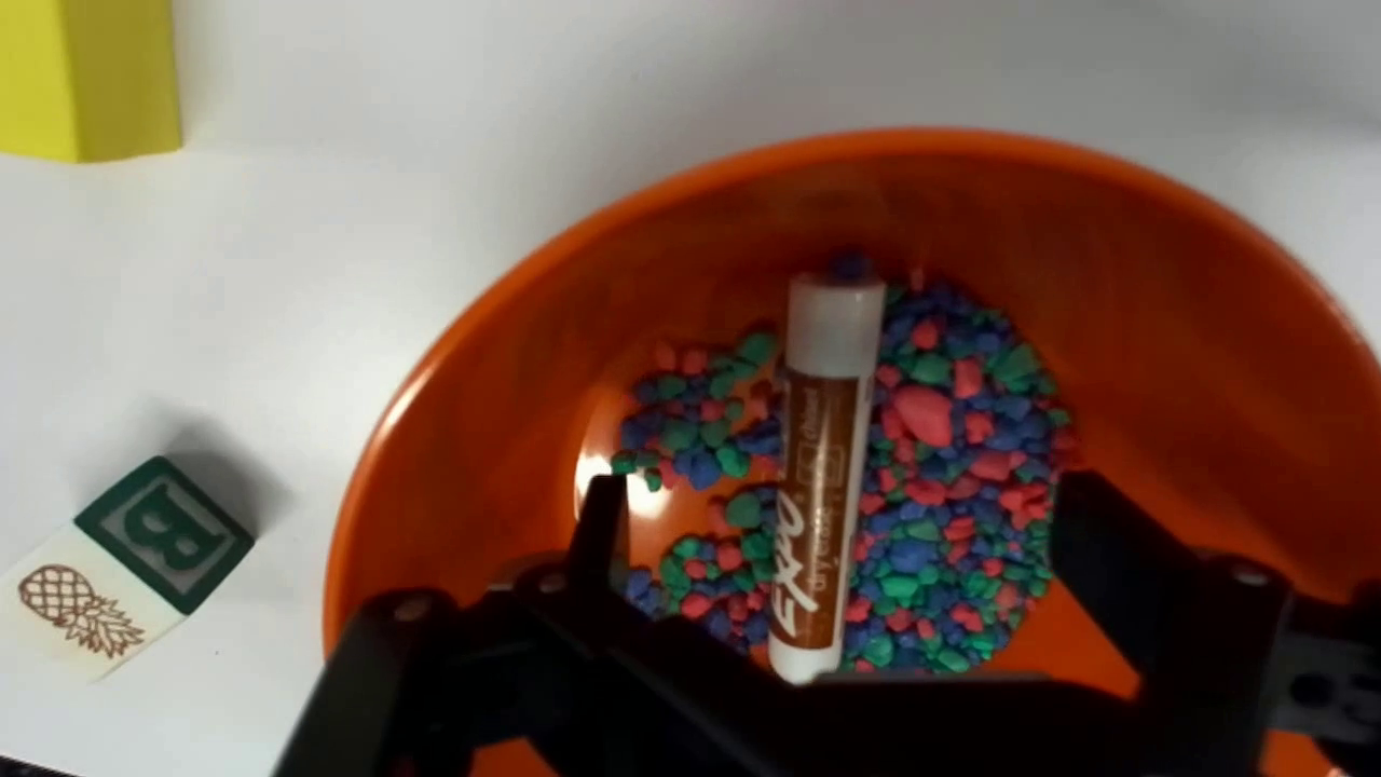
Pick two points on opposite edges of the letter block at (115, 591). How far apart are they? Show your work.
Real size ≈ 3.0 cm
Edge pixels: (62, 525), (156, 641)
Apparent size = √((156 - 62)² + (641 - 525)²) = 149 px
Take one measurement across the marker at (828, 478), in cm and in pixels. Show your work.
Real size ≈ 1.6 cm
Edge pixels: (781, 473), (860, 482)
Apparent size = √((860 - 781)² + (482 - 473)²) = 80 px
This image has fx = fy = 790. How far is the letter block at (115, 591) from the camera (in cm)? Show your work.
Distance from the camera = focal length · real size / apparent size = 790 · 3.0 / 149 = 15.9 cm
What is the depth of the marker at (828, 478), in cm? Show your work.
Distance from the camera = focal length · real size / apparent size = 790 · 1.6 / 80 = 15.8 cm
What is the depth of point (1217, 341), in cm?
11.8
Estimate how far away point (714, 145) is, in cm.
15.8
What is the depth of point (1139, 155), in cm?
15.9
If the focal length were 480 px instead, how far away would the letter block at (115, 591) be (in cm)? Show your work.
Distance from the camera = focal length · real size / apparent size = 480 · 3.0 / 149 = 9.7 cm
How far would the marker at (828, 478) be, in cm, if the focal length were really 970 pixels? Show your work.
Distance from the camera = focal length · real size / apparent size = 970 · 1.6 / 80 = 19.4 cm
